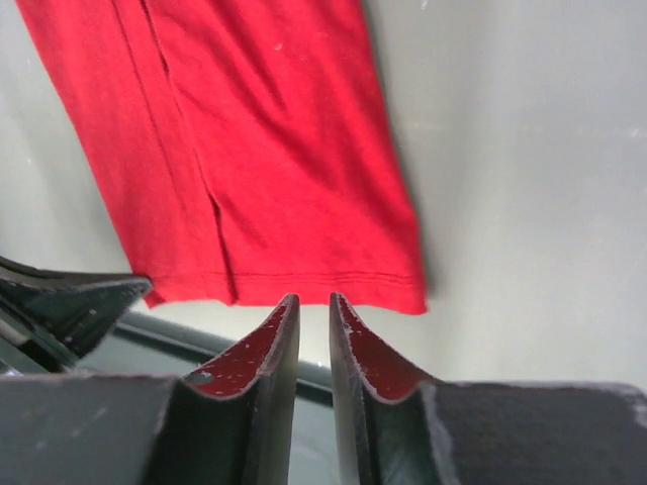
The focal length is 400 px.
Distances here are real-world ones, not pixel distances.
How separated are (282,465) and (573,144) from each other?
183 millimetres

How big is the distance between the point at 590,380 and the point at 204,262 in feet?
0.863

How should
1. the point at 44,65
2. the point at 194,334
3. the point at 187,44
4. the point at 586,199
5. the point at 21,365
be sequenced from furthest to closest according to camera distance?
the point at 194,334 > the point at 44,65 > the point at 21,365 > the point at 187,44 > the point at 586,199

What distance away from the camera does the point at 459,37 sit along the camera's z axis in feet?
0.597

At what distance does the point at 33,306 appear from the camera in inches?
10.44

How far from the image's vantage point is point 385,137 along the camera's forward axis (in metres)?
0.211

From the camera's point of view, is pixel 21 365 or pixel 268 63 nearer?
pixel 268 63

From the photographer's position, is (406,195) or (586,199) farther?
(406,195)

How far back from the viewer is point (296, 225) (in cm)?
25.4

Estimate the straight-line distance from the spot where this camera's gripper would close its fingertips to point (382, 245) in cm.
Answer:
9.7

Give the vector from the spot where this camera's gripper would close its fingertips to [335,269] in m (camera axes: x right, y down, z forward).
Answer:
(0.011, -0.005, 0.108)

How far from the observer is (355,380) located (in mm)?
71

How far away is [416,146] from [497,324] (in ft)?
0.375

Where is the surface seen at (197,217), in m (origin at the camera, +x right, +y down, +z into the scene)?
(-0.092, -0.021, 0.289)

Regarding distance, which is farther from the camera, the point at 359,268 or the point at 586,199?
the point at 359,268

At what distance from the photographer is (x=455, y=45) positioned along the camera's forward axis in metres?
0.184

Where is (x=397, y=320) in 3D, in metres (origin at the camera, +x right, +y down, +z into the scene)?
(0.049, 0.049, 0.259)

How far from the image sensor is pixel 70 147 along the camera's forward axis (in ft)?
1.075

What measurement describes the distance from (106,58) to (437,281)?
26.6 centimetres

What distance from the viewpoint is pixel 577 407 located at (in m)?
0.032

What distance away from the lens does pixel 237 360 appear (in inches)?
3.29

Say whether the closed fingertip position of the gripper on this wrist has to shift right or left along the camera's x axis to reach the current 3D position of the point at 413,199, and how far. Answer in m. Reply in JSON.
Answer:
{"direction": "right", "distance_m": 0.054}

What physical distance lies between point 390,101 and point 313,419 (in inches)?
10.14

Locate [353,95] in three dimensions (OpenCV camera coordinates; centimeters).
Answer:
(1.6, -7.9, 20.9)

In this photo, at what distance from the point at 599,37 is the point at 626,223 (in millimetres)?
83

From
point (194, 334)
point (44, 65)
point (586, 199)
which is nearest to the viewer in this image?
point (586, 199)

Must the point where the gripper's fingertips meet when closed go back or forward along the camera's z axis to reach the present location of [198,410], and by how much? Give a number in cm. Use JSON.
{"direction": "back", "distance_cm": 11.2}
